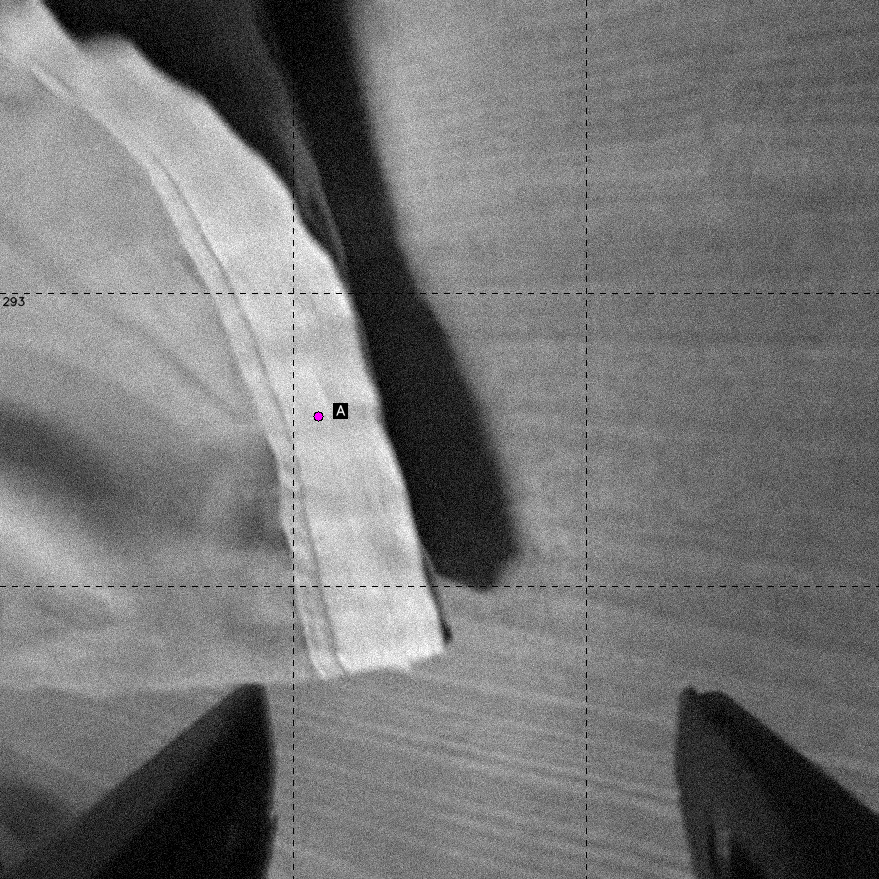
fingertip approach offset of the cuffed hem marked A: 90 millimetres.
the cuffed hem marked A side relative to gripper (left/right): Left.
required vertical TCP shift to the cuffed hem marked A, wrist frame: 2 millimetres up.
